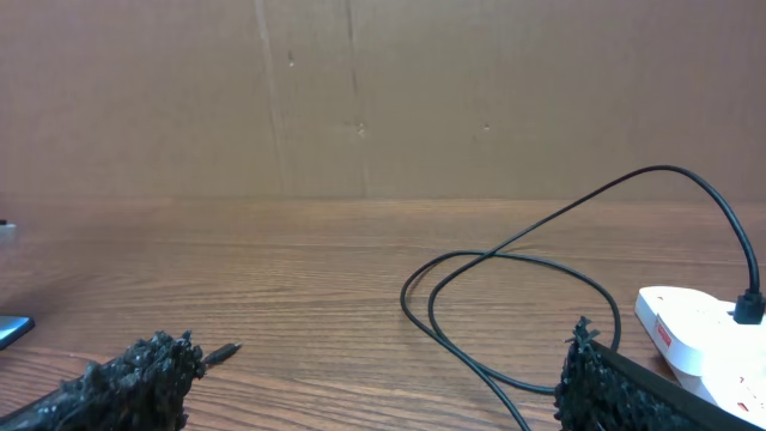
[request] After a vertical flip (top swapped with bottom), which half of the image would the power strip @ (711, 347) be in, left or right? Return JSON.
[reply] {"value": "right"}
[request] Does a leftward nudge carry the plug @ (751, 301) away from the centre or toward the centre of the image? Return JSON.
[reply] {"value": "toward the centre"}
